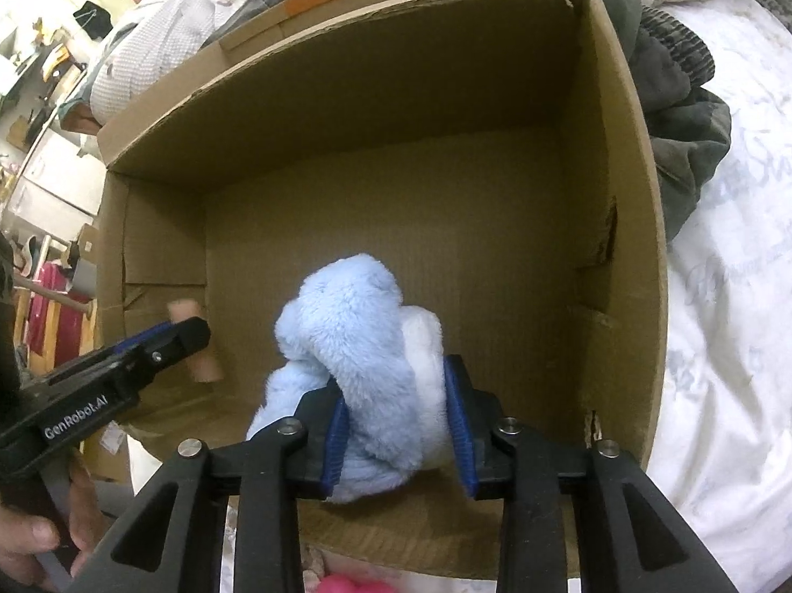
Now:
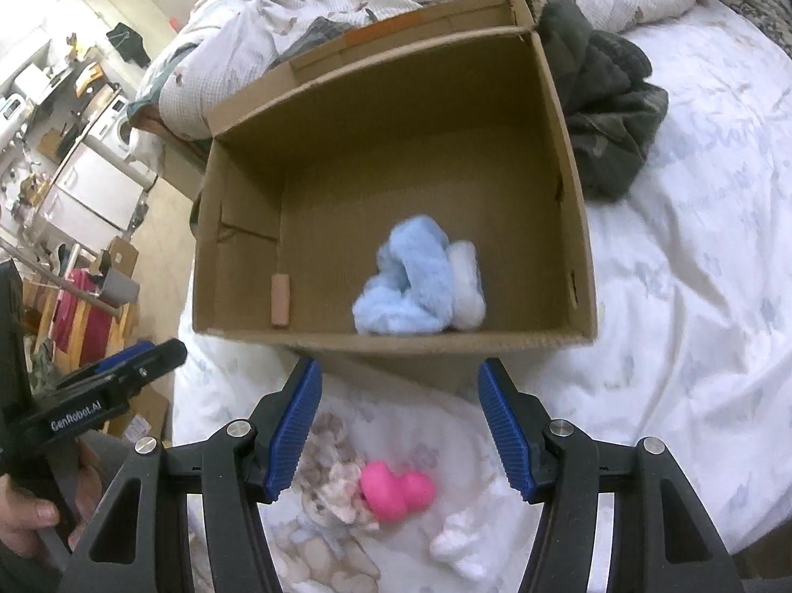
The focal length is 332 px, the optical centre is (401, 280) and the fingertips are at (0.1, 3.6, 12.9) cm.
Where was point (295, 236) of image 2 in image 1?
[223, 280]
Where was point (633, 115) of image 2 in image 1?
[701, 145]
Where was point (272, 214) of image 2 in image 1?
[195, 250]
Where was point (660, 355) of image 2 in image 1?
[674, 472]
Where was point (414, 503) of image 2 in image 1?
out of view
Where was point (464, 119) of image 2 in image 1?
[445, 125]
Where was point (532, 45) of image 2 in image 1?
[588, 13]
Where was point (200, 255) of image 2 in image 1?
[104, 327]
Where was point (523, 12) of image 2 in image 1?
out of view
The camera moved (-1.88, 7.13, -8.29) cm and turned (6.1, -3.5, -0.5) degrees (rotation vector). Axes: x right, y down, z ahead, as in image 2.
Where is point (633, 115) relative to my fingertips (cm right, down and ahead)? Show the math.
Match in image 1: (701, 145)
Lens distortion: too large to triangulate
Depth ≈ 18.8 cm
Right of the camera ≈ 18.2 cm
Down from the camera ≈ -13.0 cm
From the fingertips = (right, down, depth) − fingertips = (18.2, -13.0, 18.8) − (0.1, 3.6, 12.9) = (18.1, -16.6, 5.9) cm
Between the fingers? no
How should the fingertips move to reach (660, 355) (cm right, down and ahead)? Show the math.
Match in image 1: (674, 472)
Lens distortion: too large to triangulate
Depth ≈ 17.7 cm
Right of the camera ≈ 18.2 cm
Down from the camera ≈ 5.3 cm
From the fingertips = (right, down, depth) − fingertips = (18.2, 5.3, 17.7) − (0.1, 3.6, 12.9) = (18.1, 1.7, 4.8) cm
Between the fingers? no
